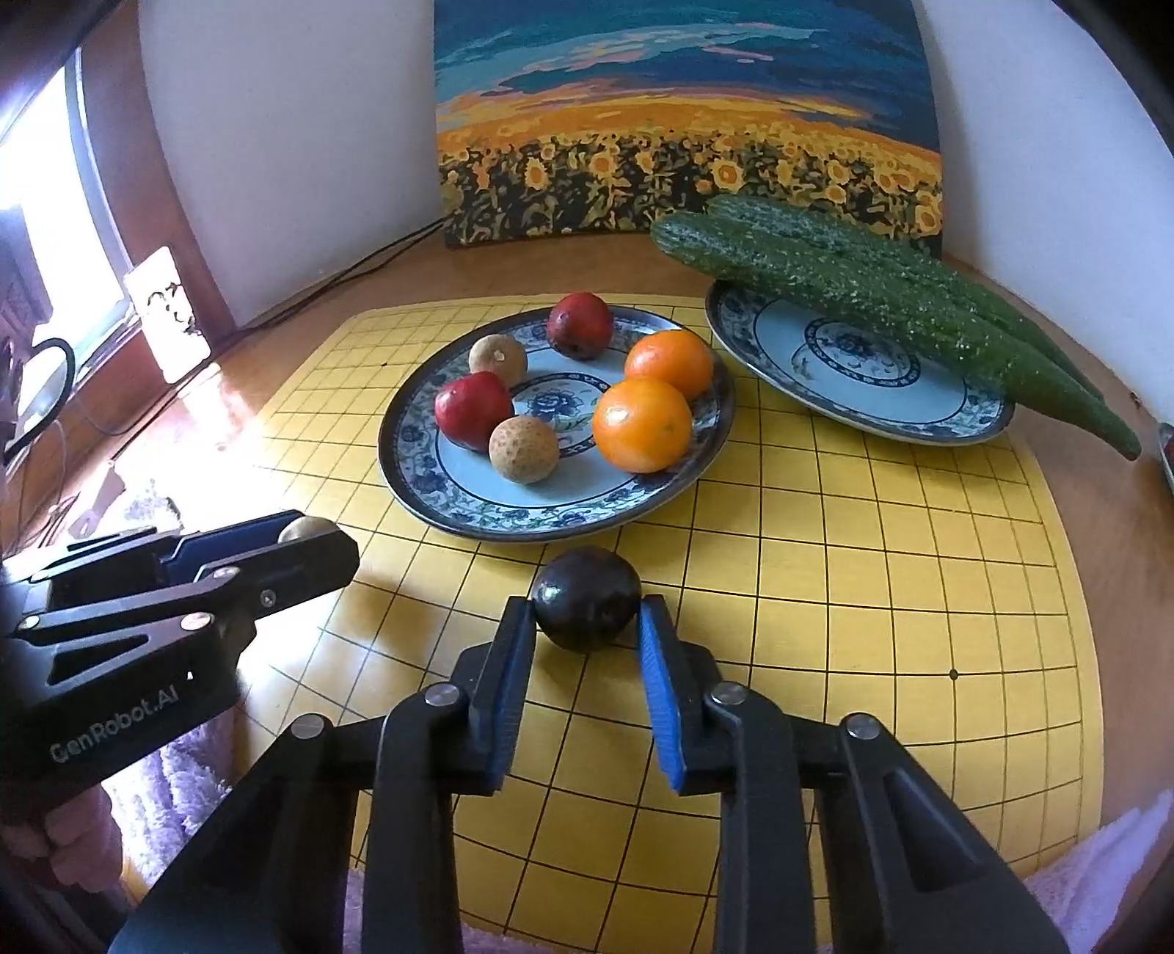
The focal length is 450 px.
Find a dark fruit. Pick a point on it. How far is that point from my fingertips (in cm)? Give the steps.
Where the fingertips would meet: pixel (592, 618), depth ≈ 12.9 cm
Dark fruit: pixel (585, 594), depth ≈ 11.1 cm
Forward = object depth - fingertip depth = 11.1 - 12.9 = -1.8 cm
Right of the fingertips ≈ -0.2 cm
Down from the fingertips ≈ -1.1 cm
Total distance = √(forward² + right² + down²) = √((-1.8)² + (-0.2)² + (-1.1)²) = 2.1 cm
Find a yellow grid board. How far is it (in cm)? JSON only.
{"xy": [841, 568], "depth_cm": 13.0}
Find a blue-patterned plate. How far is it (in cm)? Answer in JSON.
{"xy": [450, 485], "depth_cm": 16.6}
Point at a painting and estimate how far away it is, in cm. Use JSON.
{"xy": [580, 117], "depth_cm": 30.0}
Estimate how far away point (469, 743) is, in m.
0.069
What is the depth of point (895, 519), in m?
0.138
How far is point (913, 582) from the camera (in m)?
0.121
